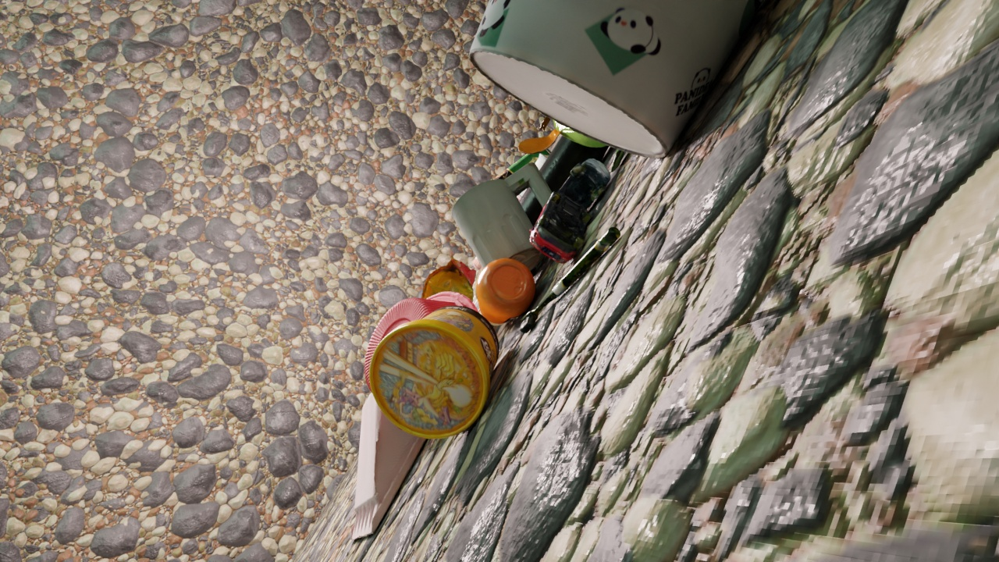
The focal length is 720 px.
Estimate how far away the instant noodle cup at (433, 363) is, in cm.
73.5
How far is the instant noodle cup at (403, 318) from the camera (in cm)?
91.5
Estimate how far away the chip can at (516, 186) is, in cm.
118.0
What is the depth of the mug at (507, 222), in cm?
87.9
